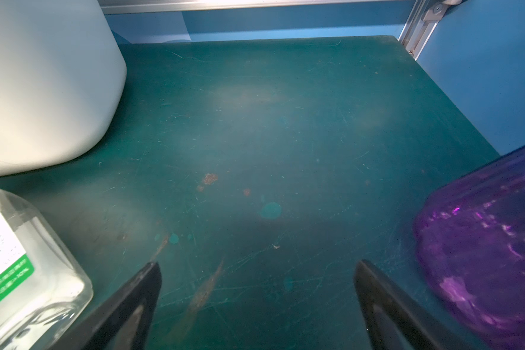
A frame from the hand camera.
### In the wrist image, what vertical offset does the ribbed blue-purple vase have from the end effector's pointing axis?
Up: 0.010 m

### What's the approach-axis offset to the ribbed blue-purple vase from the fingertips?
0.019 m

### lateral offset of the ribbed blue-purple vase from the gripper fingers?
Right: 0.122 m

